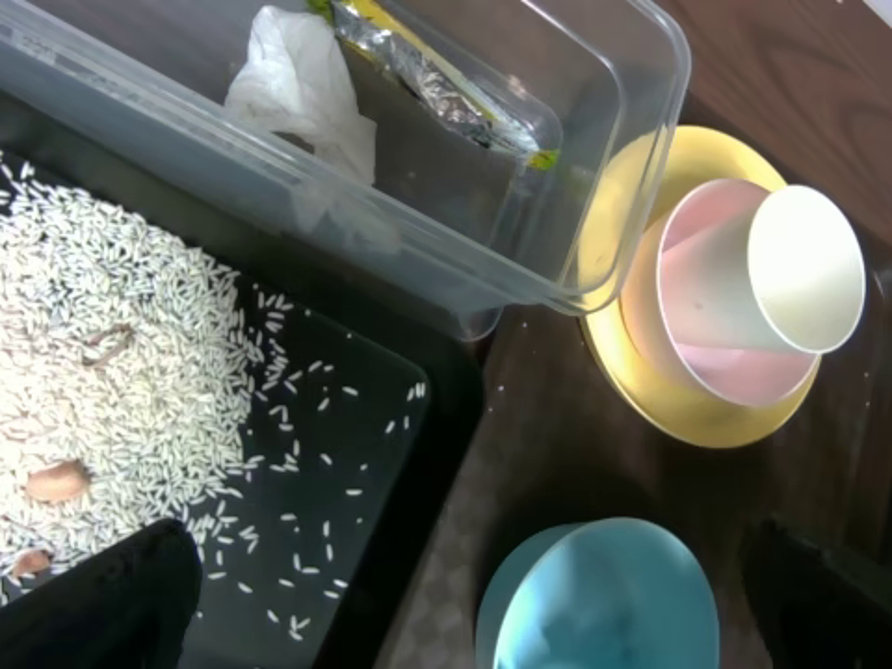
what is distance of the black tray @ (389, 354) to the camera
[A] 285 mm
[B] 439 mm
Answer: [A] 285 mm
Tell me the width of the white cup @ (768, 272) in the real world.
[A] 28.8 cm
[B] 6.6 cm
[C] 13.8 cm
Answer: [B] 6.6 cm
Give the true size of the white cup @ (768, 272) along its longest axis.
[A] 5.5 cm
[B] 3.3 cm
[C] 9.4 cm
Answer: [C] 9.4 cm
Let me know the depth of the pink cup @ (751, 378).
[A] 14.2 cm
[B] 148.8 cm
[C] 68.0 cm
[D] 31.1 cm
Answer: [D] 31.1 cm
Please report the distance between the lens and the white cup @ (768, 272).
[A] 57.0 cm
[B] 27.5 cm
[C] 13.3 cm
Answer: [B] 27.5 cm
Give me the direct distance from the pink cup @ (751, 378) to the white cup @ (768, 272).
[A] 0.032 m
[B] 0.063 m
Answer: [B] 0.063 m
